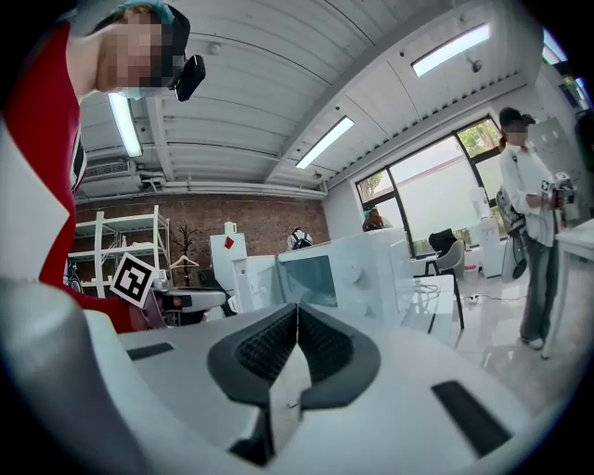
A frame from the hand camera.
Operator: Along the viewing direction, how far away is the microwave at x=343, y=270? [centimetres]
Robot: Roughly 27.8 centimetres
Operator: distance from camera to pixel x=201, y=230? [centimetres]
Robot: Roughly 227.0 centimetres
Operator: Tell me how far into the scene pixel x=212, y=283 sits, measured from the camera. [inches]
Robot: Roughly 57.9 inches
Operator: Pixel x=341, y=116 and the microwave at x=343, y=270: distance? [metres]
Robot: Roughly 2.420 metres
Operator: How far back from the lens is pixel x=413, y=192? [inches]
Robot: Roughly 92.7 inches
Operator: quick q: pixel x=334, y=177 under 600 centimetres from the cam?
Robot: Yes
